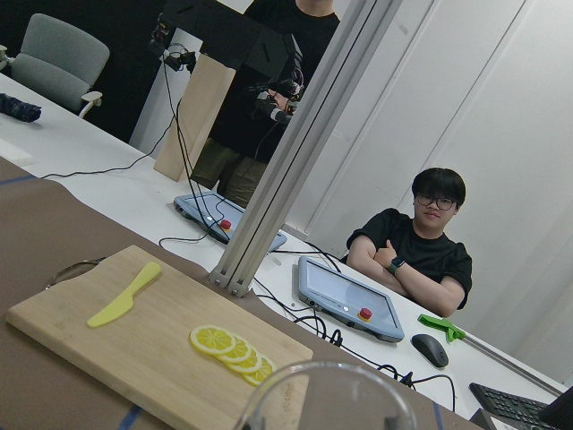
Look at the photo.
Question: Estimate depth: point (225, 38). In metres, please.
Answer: 1.204

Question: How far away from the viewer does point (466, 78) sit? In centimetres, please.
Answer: 230.2

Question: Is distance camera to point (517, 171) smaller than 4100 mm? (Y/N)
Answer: Y

